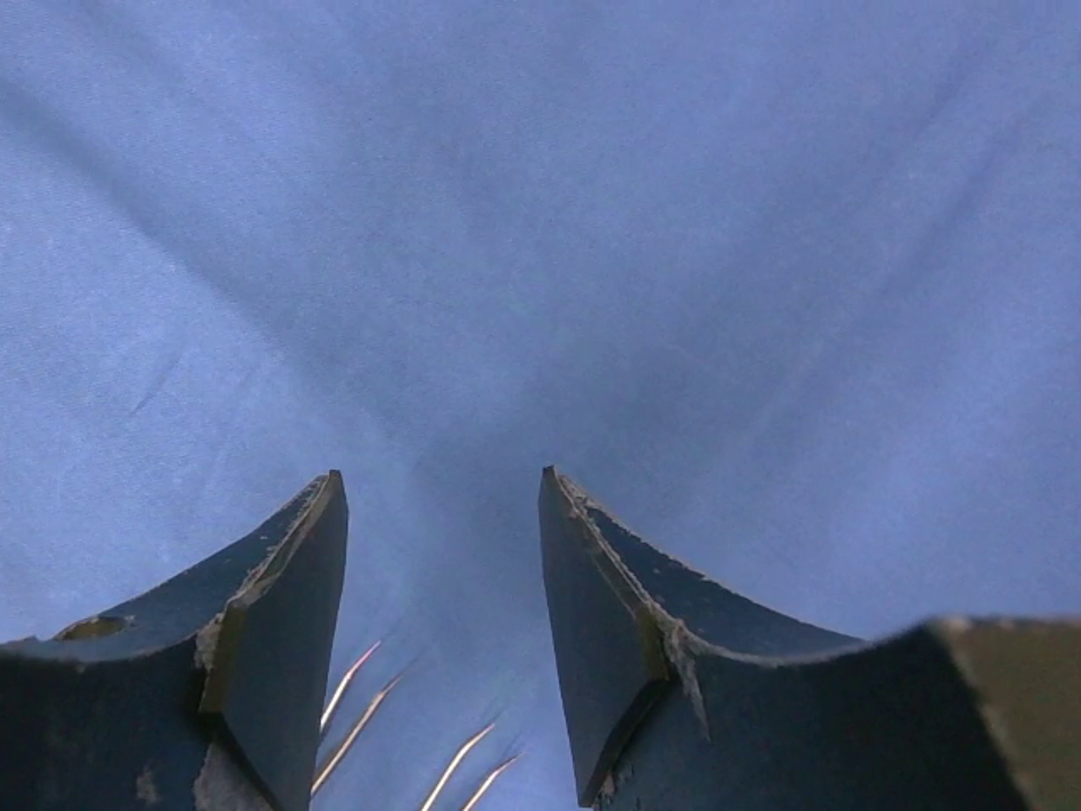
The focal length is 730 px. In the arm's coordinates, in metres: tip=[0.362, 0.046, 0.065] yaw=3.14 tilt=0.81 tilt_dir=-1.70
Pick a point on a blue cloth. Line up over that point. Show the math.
Blue cloth: at (718, 252)
Going straight down, the gripper lands at: (418, 453)
Offset right in the image ≈ 0.085 m
Offset up in the image ≈ 0.055 m
Image right, in the arm's axes = (cos(yaw), sin(yaw)) = (cos(3.14), sin(3.14)) = (-1.000, 0.002)
Image up, in the arm's axes = (-sin(yaw), cos(yaw)) = (-0.002, -1.000)
Move = offset right × image right + offset up × image up = 0.085 × (-1.000, 0.002) + 0.055 × (-0.002, -1.000) = (-0.085, -0.055) m
New position = tip + move = (0.362, 0.046) + (-0.085, -0.055) = (0.277, -0.009) m
Length of the move = √((-0.085)² + (-0.055)²) = 0.101 m
Lined up already (within 0.02 m)? 0.101 ≥ 0.02, so no
